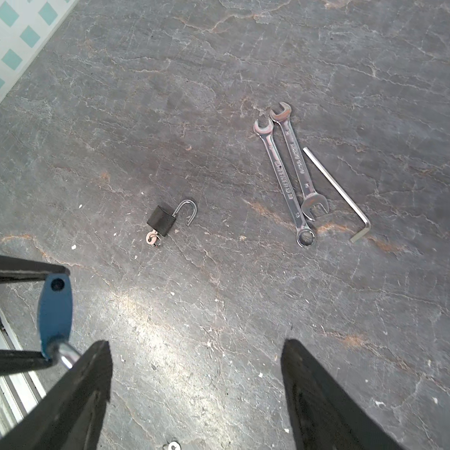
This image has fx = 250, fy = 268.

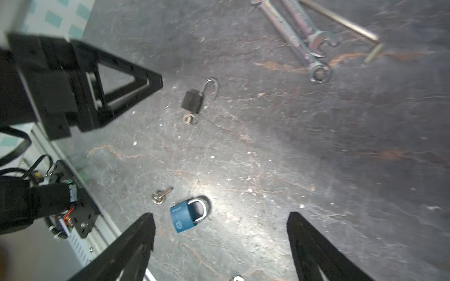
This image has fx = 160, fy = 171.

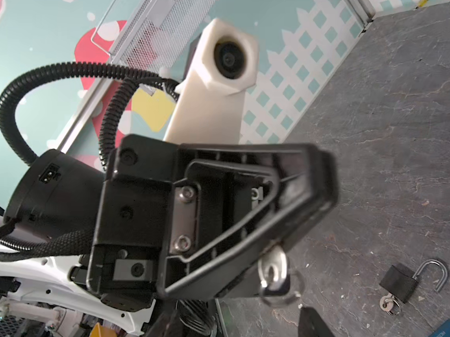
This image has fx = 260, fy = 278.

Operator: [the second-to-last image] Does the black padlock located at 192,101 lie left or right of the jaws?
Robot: left
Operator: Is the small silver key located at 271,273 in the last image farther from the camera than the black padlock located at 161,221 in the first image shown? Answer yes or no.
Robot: no
